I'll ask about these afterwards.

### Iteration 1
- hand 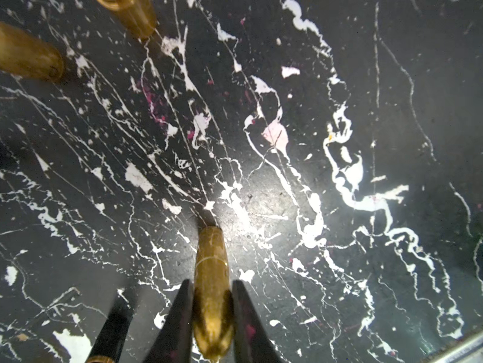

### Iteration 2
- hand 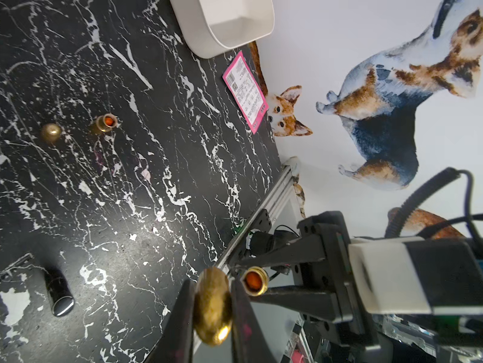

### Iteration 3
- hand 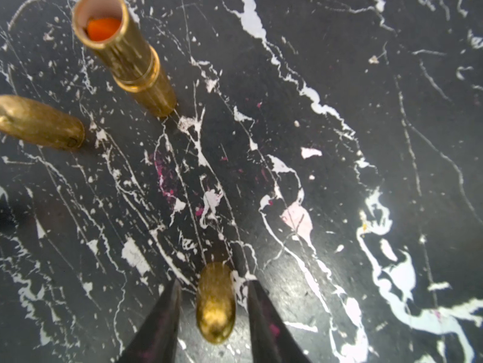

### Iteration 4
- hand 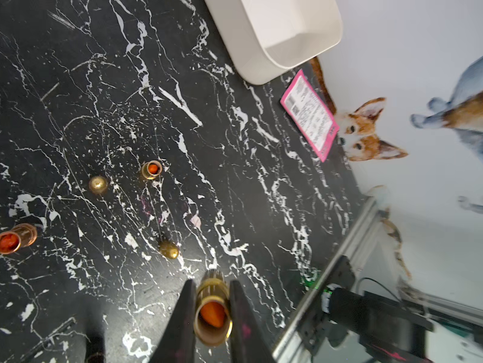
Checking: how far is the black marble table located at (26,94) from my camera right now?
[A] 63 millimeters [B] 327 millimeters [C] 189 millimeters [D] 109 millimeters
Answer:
[C]
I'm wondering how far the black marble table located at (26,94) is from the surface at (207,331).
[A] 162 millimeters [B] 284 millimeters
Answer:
[B]
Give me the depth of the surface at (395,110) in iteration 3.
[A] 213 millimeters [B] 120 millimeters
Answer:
[B]
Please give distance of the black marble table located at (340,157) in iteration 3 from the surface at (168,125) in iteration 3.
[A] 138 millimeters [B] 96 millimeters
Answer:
[B]
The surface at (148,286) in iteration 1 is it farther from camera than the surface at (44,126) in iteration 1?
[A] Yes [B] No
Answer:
[A]
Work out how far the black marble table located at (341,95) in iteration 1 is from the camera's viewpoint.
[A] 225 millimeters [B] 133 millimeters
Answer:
[B]
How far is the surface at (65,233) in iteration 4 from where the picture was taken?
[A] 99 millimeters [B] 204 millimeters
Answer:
[B]
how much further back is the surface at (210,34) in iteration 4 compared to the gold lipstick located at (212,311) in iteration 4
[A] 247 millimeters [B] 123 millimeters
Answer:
[A]
